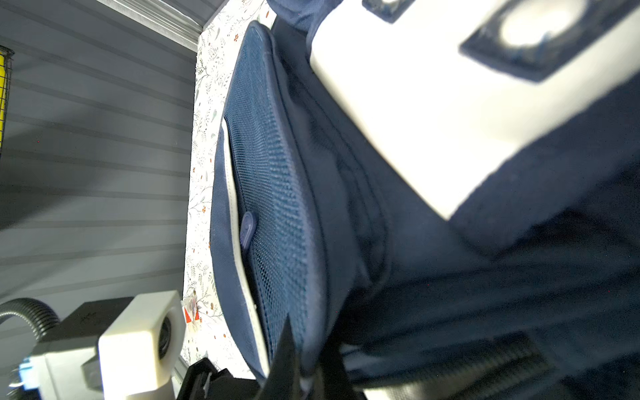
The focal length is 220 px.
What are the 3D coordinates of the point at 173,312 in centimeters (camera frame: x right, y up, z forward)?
(-7.1, -5.8, 11.8)

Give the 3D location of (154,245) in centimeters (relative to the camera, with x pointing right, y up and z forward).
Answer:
(-35.9, -11.0, 52.1)

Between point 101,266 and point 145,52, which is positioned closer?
point 101,266

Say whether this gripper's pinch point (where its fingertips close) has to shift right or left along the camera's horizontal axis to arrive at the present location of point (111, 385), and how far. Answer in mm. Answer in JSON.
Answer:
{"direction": "left", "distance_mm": 80}

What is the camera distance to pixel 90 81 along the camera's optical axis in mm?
449

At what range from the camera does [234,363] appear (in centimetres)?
35.6

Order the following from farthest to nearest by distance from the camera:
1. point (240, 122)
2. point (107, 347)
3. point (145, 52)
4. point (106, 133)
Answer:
point (145, 52) → point (106, 133) → point (240, 122) → point (107, 347)

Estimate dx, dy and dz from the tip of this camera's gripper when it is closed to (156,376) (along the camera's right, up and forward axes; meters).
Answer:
(-0.067, -0.025, 0.005)

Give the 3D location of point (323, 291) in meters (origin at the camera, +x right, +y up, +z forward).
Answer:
(0.005, -0.032, 0.078)

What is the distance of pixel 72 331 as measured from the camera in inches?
3.67

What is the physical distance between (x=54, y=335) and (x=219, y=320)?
13.74 inches

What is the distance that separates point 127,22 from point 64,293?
1.773 ft

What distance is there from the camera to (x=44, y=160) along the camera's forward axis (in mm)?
401

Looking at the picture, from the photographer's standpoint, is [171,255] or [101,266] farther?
[171,255]

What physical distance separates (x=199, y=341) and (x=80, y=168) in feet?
1.280

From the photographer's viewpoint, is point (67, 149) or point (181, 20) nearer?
point (67, 149)

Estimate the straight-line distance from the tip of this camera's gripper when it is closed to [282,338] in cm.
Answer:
2.1

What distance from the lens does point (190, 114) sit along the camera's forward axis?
58.9 cm

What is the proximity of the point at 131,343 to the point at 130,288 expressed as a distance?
0.520 m

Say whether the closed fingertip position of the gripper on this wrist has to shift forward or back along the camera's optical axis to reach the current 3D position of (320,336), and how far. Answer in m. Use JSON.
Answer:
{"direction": "back", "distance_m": 0.021}

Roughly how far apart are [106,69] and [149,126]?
0.401 feet

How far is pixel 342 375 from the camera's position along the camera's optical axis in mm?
61

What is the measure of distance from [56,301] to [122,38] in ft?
1.682

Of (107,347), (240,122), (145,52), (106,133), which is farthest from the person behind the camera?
(145,52)

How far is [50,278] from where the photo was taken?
403 mm

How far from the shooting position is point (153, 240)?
0.521 meters

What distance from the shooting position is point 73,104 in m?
0.430
